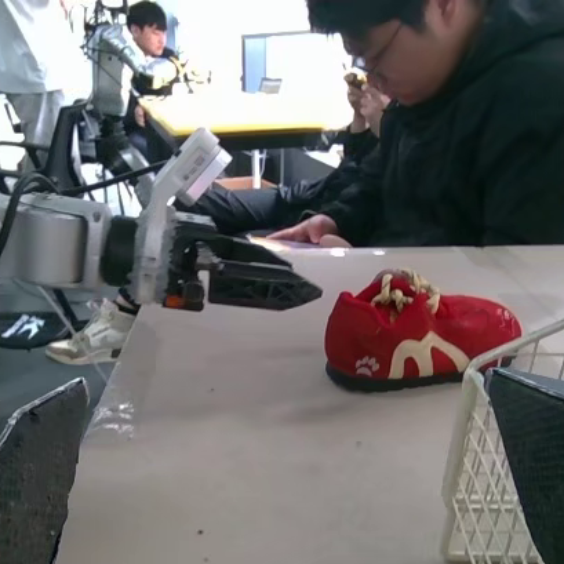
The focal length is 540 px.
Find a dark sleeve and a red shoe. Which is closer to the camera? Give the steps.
Dark sleeve: pixel (552, 157), depth ~ 69.0 cm
Red shoe: pixel (399, 337), depth ~ 37.2 cm
Depths: 37.2 < 69.0
Closer: red shoe
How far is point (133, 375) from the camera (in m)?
0.409
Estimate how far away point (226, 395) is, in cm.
38.8
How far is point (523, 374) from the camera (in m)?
0.094
